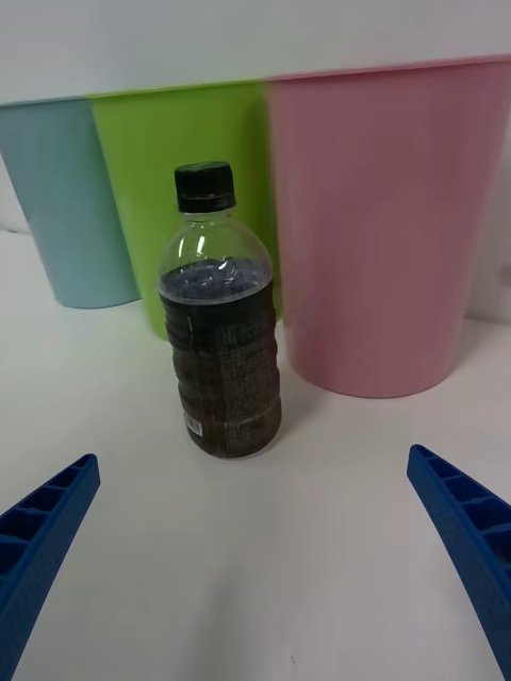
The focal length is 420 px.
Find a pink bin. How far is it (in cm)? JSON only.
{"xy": [384, 214], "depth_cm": 25.1}
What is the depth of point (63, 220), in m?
0.44
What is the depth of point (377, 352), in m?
0.30
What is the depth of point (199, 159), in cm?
31.6
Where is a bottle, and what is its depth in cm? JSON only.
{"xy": [223, 319], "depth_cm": 22.8}
